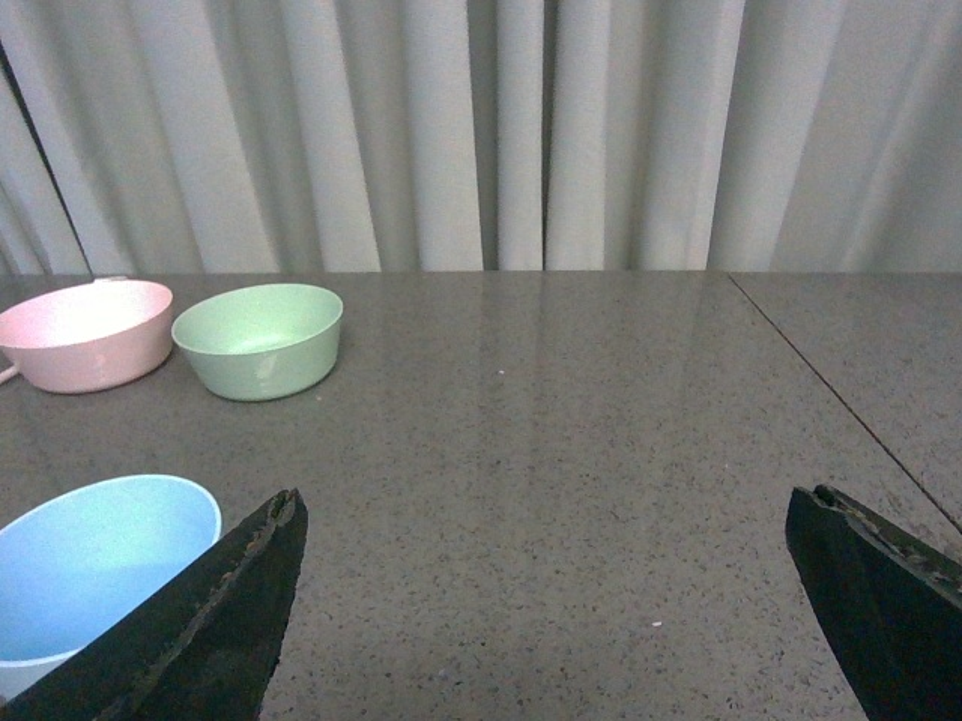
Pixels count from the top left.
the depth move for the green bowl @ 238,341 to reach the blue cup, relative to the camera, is closer
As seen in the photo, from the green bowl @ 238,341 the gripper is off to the right.
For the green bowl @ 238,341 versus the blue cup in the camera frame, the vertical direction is up.
